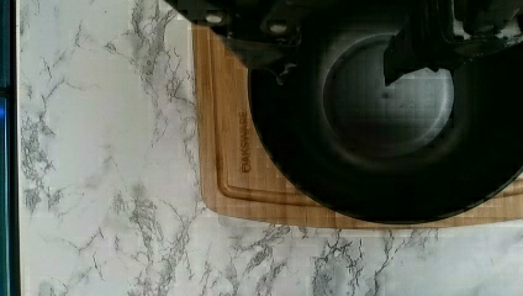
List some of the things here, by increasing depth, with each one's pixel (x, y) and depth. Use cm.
1. black bowl: [428, 146], 26.8 cm
2. wooden cutting board: [238, 178], 30.5 cm

